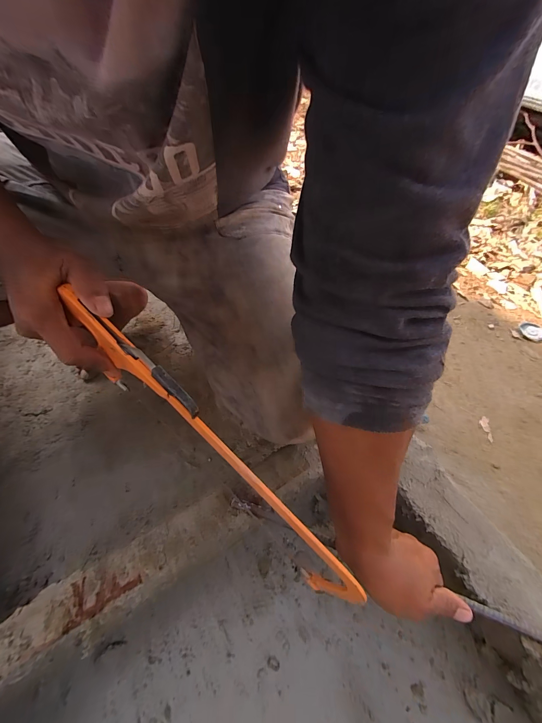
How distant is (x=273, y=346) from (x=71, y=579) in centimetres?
33.5

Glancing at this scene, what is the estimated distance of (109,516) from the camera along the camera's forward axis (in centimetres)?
47.9

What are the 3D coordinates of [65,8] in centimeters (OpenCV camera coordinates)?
(-9.2, -15.8, 13.2)

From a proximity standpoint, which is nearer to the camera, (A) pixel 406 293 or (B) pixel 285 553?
(A) pixel 406 293

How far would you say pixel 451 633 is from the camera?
394 millimetres

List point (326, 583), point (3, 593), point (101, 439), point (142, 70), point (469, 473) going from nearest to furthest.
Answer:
1. point (142, 70)
2. point (326, 583)
3. point (3, 593)
4. point (469, 473)
5. point (101, 439)

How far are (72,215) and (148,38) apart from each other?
0.31 meters

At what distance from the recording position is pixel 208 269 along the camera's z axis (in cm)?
37.8

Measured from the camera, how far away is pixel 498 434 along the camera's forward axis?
0.55 meters

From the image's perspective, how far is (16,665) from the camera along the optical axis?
28.0 cm

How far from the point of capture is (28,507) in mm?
478

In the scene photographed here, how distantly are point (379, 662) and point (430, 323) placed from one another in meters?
0.47

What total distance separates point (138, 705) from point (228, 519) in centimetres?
26.8

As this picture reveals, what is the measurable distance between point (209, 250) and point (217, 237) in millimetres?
23

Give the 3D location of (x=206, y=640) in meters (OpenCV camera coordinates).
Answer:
(-0.089, 0.384, 0.404)

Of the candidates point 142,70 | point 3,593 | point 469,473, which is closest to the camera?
point 142,70

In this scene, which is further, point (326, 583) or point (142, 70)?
point (326, 583)

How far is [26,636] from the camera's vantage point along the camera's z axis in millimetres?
291

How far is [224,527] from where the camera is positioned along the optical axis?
0.35m

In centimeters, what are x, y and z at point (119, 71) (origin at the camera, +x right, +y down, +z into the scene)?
(-7.7, -14.8, 15.0)

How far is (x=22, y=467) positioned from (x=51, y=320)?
41.0 centimetres

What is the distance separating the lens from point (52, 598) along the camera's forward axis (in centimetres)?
31.0

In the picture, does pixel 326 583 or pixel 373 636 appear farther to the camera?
pixel 373 636
